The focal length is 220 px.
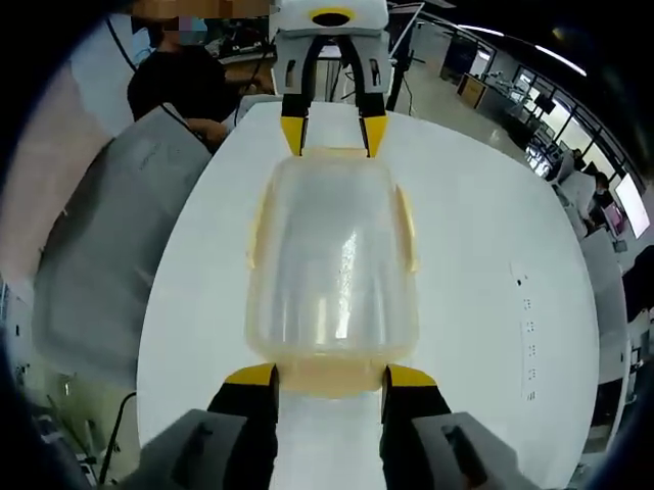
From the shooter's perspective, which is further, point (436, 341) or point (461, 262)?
point (461, 262)

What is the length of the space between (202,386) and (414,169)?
474 millimetres

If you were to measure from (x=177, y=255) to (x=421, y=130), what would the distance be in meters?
0.60

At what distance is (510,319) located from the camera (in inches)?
9.43

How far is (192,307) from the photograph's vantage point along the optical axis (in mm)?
222

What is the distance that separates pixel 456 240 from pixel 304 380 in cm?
30.0

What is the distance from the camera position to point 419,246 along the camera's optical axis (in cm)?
28.2

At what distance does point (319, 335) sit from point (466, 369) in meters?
0.20

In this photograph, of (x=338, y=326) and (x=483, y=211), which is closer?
(x=338, y=326)

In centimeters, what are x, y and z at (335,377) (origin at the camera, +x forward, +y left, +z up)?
(10.8, -0.4, -6.4)

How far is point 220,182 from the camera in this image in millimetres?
315

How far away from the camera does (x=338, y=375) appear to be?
0.355ft

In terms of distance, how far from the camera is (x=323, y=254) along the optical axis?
0.20 metres

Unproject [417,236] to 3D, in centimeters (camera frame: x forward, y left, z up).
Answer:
(29.0, -12.7, 3.7)

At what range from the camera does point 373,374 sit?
0.348 ft

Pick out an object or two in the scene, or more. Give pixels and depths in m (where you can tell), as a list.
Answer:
- yellow end latch (328, 383): 0.108 m
- grey cover (96, 245)

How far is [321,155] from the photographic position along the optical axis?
202 millimetres

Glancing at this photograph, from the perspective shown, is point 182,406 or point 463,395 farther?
point 463,395
